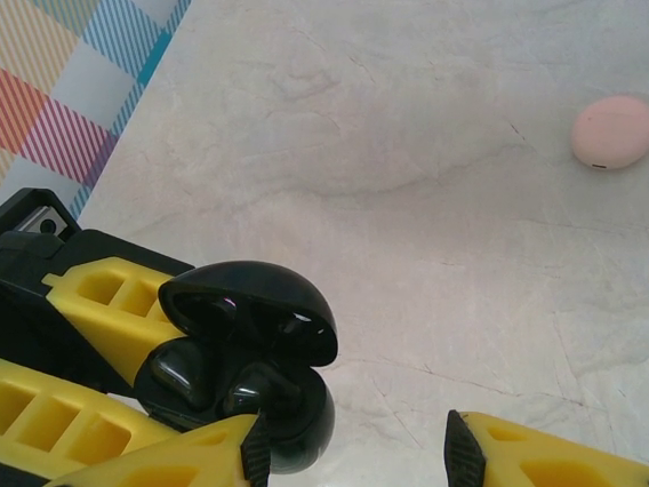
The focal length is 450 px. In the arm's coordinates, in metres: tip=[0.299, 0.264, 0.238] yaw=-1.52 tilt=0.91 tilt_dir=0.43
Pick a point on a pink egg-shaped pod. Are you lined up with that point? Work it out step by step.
Pink egg-shaped pod: pixel (613, 132)
Where the gripper would land if lowered vertically: (513, 436)
Gap right in the image ≈ 0.090 m
Gap up in the image ≈ 0.182 m
Image right, in the arm's axes = (cos(yaw), sin(yaw)) = (cos(-1.52), sin(-1.52)) = (0.051, -0.999)
Image up, in the arm's axes = (-sin(yaw), cos(yaw)) = (0.999, 0.051)
Move = gap right × image right + gap up × image up = 0.090 × (0.051, -0.999) + 0.182 × (0.999, 0.051) = (0.186, -0.081) m
Target = tip + move = (0.299, 0.264) + (0.186, -0.081) = (0.485, 0.183) m
Length of the move = √(0.186² + (-0.081)²) = 0.203 m
Lined up (within 0.02 m)? 0.203 ≥ 0.02, so no
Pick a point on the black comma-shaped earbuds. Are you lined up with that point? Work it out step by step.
Black comma-shaped earbuds: pixel (258, 389)
Where the gripper would land if lowered vertically: (513, 436)
Gap right in the image ≈ -0.020 m
Gap up in the image ≈ 0.010 m
Image right, in the arm's axes = (cos(yaw), sin(yaw)) = (cos(-1.52), sin(-1.52)) = (0.051, -0.999)
Image up, in the arm's axes = (-sin(yaw), cos(yaw)) = (0.999, 0.051)
Move = gap right × image right + gap up × image up = -0.020 × (0.051, -0.999) + 0.010 × (0.999, 0.051) = (0.009, 0.020) m
Target = tip + move = (0.299, 0.264) + (0.009, 0.020) = (0.308, 0.284) m
Length of the move = √(0.009² + 0.020²) = 0.022 m
Lined up (within 0.02 m)? 0.022 ≥ 0.02, so no
